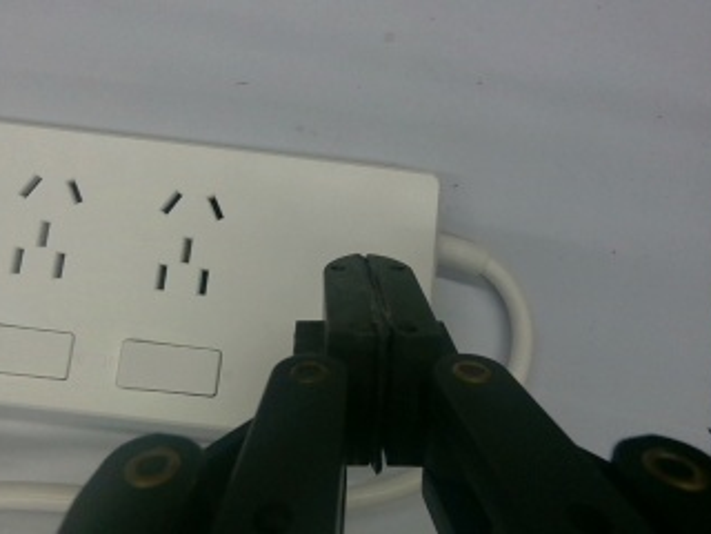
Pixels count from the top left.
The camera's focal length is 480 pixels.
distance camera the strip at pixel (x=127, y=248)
Approx. 14.0cm
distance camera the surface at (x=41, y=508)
Approx. 13.9cm
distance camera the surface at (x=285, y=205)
Approx. 14.8cm
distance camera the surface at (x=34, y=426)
Approx. 15.2cm
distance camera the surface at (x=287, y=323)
Approx. 14.2cm
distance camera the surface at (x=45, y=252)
Approx. 13.8cm
